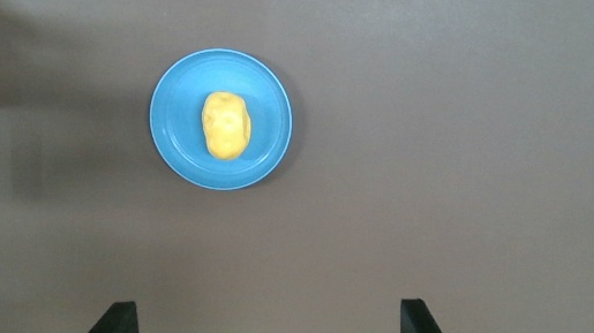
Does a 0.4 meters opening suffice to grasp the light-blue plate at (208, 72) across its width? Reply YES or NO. YES.
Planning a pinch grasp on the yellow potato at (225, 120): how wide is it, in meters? Around 0.063 meters across.
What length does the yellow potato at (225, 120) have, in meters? Probably 0.090 meters.
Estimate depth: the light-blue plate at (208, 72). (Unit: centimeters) The depth is 61.9 centimeters.
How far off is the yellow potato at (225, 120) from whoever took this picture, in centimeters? 58.4 centimeters.
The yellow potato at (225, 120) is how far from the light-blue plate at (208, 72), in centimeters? I get 8.3 centimeters.
